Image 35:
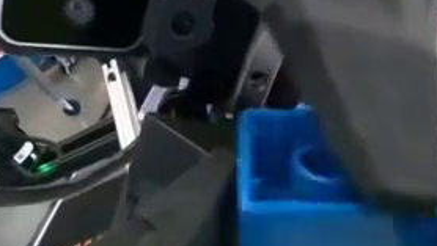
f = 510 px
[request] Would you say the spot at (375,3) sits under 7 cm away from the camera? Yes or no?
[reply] No
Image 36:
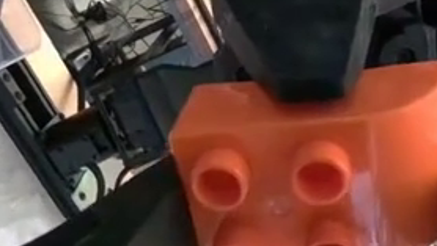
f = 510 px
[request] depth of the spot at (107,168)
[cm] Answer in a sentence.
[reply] The distance from the camera to the spot at (107,168) comes out to 56.3 cm.
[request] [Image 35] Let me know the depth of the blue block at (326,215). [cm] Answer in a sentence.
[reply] Looking through the camera, the blue block at (326,215) is about 8.0 cm away.
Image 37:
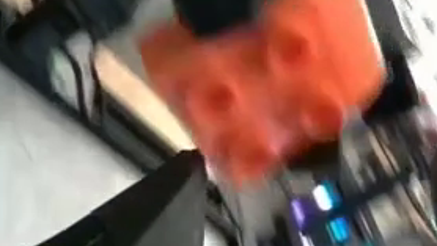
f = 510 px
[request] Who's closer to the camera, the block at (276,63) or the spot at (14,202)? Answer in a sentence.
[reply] Looking at the block at (276,63) and the spot at (14,202), the camera sits closer to the block at (276,63).
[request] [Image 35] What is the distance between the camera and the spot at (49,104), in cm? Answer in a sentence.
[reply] Along the camera's viewing axis, the spot at (49,104) is 380.8 cm out.
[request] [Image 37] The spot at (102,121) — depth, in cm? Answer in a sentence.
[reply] The range from the camera to the spot at (102,121) is 59.0 cm.
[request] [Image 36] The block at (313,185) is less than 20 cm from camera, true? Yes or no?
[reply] Yes
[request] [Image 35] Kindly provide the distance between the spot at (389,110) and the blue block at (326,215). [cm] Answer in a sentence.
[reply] The segment joining the spot at (389,110) and the blue block at (326,215) has a length of 2.1 cm.
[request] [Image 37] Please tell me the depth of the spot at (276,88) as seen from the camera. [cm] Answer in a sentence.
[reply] The camera is separated from the spot at (276,88) by 9.0 cm.
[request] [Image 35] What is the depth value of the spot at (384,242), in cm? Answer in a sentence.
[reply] The scene depth at the spot at (384,242) is 8.1 cm.
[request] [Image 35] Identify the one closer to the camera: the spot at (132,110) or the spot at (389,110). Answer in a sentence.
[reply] Between the spot at (132,110) and the spot at (389,110), the lens is nearest to the spot at (389,110).
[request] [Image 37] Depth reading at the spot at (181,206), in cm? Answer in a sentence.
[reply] Relative to the camera, the spot at (181,206) sits at a depth of 8.7 cm.
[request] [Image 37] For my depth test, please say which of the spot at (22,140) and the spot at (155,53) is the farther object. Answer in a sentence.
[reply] Between the spot at (22,140) and the spot at (155,53), the greater distance from the camera belongs to the spot at (22,140).
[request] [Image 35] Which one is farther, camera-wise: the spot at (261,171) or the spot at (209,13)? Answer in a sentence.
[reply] Of the spot at (261,171) and the spot at (209,13), the one farther from the camera is the spot at (209,13).
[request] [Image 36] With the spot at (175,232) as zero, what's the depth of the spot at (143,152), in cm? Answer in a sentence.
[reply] Along the optical axis, the spot at (143,152) is offset behind the spot at (175,232) by 41.3 cm.
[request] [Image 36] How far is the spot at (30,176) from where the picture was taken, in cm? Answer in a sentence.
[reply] The distance from the camera to the spot at (30,176) comes out to 53.3 cm.
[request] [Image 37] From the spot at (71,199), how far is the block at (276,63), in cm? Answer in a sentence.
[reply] The vector from the spot at (71,199) to the block at (276,63) has a length of 43.9 cm.
